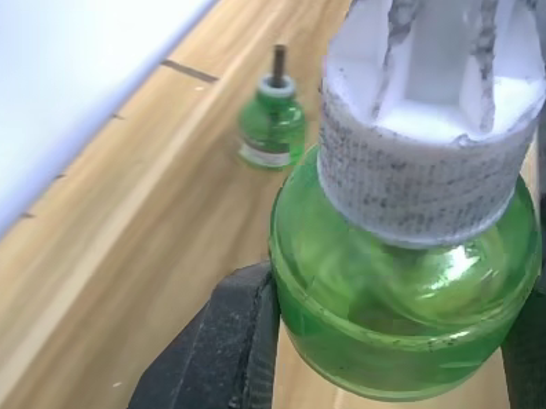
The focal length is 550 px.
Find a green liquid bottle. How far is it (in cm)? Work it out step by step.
Position in the image: (396, 322)
Opposite edges: (272, 262), (524, 300)
Size in the image = √((524 - 272)² + (300 - 262)²) = 255 px
Actual size ≈ 3.7 cm
Depth = focal length · actual size / size in the image = 550 · 3.7 / 255 = 8.0 cm
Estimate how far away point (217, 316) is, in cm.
7.4
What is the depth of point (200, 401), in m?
0.061
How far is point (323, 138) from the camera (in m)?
0.064
